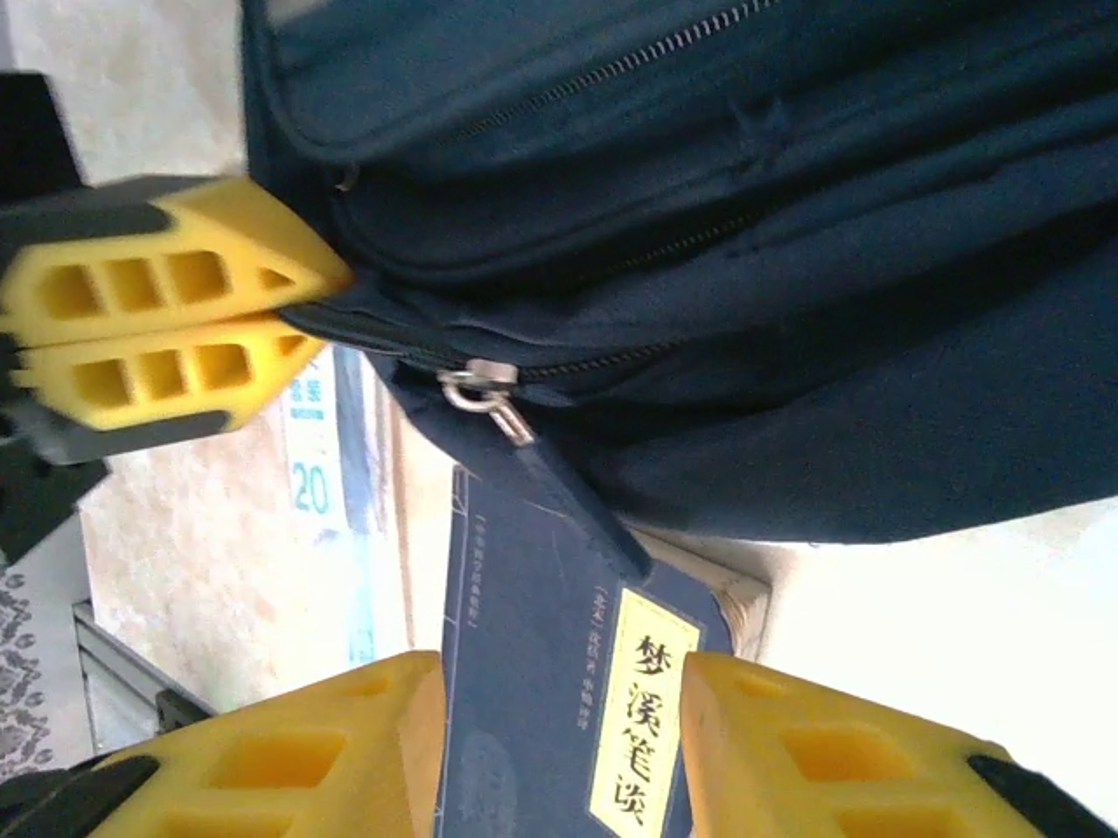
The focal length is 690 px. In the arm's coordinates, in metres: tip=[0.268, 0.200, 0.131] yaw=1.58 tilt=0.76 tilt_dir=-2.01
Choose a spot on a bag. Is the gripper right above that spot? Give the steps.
Bag: at (781, 248)
Where the gripper would land: (851, 504)
Error right in the picture ≈ 0.001 m
Error up in the picture ≈ 0.063 m
Picture right, in the arm's axes = (cos(yaw), sin(yaw)) = (cos(1.58), sin(1.58)) = (-0.009, 1.000)
Picture up, in the arm's axes = (-sin(yaw), cos(yaw)) = (-1.000, -0.009)
Move = error right * picture right + error up * picture up = 0.001 * (-0.009, 1.000) + 0.063 * (-1.000, -0.009) = (-0.063, 0.000) m
New position = tip + move = (0.268, 0.200) + (-0.063, 0.000) = (0.205, 0.200) m
Distance to move = sqrt((-0.063)^2 + 0.000^2) = 0.063 m
Lined up (within 0.02 m)? 0.063 >= 0.02, so no
